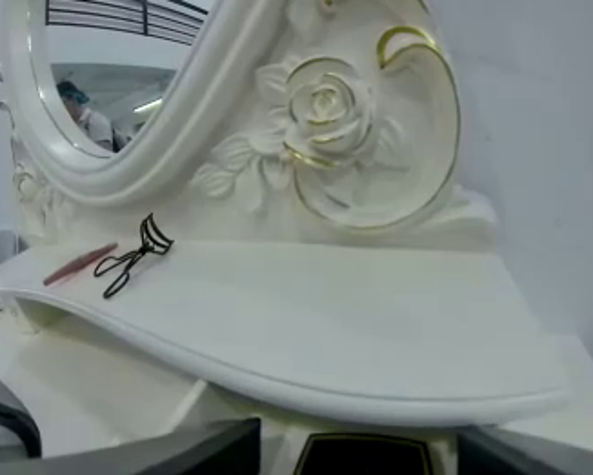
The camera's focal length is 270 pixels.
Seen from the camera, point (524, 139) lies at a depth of 15.6 cm.
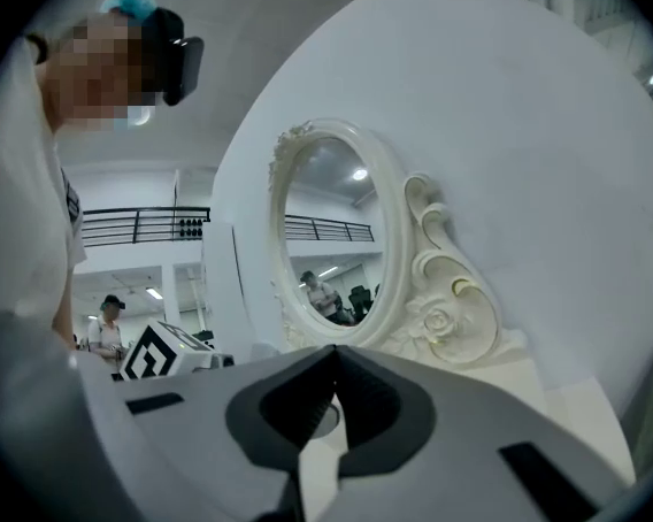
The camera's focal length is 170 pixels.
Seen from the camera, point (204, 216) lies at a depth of 339.5 cm.
